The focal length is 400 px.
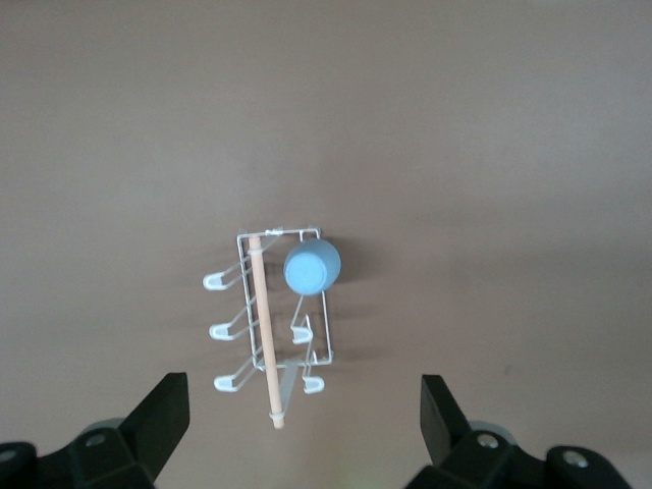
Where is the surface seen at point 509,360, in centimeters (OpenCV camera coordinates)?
(30.5, 18.8, 66.2)

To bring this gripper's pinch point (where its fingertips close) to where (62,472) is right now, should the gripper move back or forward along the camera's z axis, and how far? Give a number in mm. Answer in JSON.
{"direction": "back", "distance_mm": 65}

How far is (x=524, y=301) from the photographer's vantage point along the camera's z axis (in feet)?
2.117

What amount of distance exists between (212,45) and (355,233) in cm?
36.7

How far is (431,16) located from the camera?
0.585m

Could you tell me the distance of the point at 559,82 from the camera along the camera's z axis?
590 millimetres

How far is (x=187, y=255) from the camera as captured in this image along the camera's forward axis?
659 millimetres

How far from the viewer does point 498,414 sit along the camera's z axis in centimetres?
67.8

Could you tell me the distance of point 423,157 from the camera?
61.6 cm

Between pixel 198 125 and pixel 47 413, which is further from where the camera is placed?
pixel 47 413

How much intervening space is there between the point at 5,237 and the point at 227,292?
0.392 metres

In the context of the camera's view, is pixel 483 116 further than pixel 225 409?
No

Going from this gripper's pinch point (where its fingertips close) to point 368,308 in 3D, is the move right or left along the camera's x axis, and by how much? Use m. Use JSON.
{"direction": "right", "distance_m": 0.075}

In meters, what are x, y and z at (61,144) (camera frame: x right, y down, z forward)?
(-0.437, -0.171, 0.639)

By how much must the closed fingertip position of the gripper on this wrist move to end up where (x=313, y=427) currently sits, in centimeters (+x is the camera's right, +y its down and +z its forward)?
(-1.8, 25.5, 53.4)

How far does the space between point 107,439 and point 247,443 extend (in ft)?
2.238

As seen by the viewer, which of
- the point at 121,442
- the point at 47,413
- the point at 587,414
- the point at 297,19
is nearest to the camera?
the point at 121,442

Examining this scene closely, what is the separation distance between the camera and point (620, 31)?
1.890ft

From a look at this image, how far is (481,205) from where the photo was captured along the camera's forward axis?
0.624 metres

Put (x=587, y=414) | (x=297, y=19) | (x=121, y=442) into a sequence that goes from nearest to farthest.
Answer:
(x=121, y=442) → (x=297, y=19) → (x=587, y=414)

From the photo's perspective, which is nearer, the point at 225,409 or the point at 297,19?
the point at 297,19

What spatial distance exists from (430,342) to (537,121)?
15.28 inches

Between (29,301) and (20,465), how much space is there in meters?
0.744

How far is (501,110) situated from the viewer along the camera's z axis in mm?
600

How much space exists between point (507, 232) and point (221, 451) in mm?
629

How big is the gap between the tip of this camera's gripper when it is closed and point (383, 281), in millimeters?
496

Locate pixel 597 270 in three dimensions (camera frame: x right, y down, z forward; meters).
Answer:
(0.433, 0.035, 0.632)
